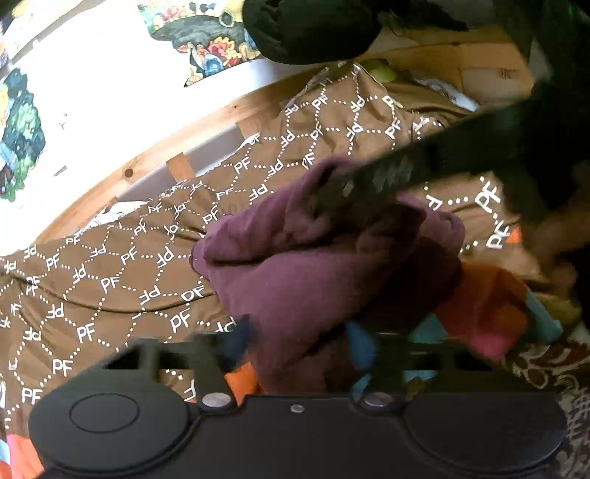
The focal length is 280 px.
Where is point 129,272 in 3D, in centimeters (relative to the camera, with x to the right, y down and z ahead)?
(-26.2, 2.8, 37.2)

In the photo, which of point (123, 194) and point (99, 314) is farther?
point (123, 194)

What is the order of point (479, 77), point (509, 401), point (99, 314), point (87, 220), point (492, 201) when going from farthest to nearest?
point (87, 220) → point (479, 77) → point (99, 314) → point (492, 201) → point (509, 401)

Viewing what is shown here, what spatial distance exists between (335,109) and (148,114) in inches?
17.28

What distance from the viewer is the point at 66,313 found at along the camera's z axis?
0.302 meters

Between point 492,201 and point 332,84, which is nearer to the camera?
point 492,201

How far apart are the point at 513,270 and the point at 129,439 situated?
264mm

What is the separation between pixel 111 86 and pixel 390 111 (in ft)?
2.030

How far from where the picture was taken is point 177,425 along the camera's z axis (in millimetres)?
47

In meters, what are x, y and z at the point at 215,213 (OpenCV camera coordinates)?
(-0.131, -0.066, 0.423)

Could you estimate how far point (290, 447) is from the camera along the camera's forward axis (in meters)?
0.045

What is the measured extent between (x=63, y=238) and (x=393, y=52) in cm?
81.4

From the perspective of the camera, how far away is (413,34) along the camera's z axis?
1.314 ft

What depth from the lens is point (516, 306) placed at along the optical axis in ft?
0.460

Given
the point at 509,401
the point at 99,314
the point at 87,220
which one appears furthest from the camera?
the point at 87,220

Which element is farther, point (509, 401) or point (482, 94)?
point (482, 94)

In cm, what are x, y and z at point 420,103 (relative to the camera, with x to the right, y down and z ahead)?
(21.5, -26.6, 39.6)

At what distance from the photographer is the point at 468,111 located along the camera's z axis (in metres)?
0.372

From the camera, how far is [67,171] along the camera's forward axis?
47.0 centimetres

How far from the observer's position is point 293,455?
0.140ft

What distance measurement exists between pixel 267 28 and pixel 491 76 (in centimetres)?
42.7

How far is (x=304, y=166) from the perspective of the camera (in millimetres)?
438

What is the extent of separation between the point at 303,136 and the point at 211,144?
24.6 cm
